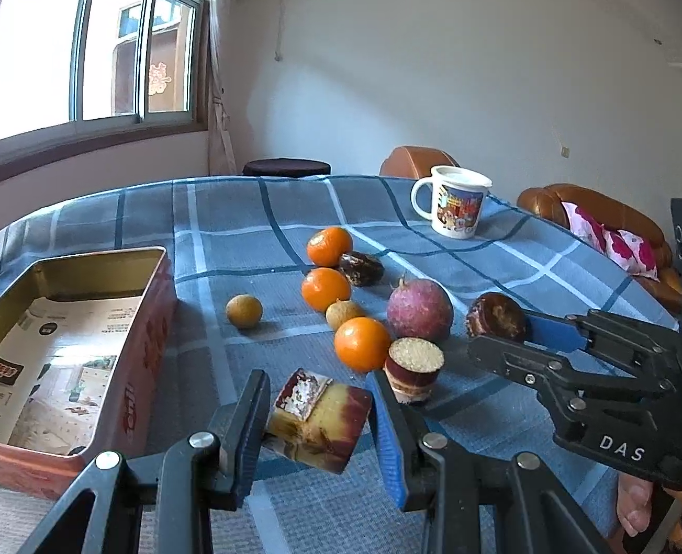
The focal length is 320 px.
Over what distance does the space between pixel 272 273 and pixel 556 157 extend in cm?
300.7

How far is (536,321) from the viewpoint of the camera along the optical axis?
0.537 ft

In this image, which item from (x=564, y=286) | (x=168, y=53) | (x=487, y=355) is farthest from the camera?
(x=168, y=53)

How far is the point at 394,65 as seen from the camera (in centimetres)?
211.4

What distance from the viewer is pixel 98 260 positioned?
0.725 feet

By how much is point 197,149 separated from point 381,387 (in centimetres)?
242.9

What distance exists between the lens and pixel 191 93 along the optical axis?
1.877 meters

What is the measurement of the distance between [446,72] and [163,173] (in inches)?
86.89

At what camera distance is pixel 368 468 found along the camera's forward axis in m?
0.140

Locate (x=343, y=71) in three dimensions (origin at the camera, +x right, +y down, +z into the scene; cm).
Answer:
(5.3, -162.5, 217.0)

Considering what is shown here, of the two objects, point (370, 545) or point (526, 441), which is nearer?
point (370, 545)

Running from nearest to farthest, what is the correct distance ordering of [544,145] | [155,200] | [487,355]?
1. [487,355]
2. [155,200]
3. [544,145]

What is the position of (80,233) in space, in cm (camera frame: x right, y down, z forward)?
(-33.2, -6.3, 31.1)

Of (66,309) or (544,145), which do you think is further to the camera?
(544,145)

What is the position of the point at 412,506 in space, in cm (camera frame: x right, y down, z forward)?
(1.9, 5.5, 6.2)

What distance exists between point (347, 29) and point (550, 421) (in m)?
2.746

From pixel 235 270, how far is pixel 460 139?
2560 millimetres

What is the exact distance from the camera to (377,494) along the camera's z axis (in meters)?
0.126

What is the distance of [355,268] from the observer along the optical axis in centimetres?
29.9

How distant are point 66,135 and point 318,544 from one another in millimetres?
1597

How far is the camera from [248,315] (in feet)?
0.740

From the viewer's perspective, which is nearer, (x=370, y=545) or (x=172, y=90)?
(x=370, y=545)

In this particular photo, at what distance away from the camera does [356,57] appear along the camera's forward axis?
2106 mm
